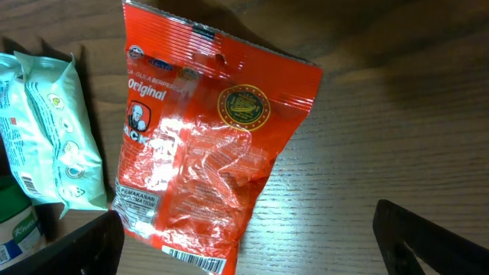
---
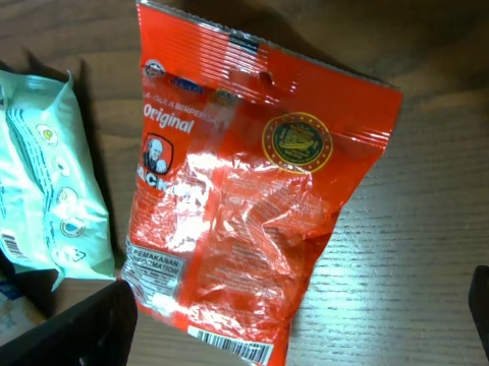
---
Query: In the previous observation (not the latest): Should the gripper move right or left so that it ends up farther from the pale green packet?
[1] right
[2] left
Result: 1
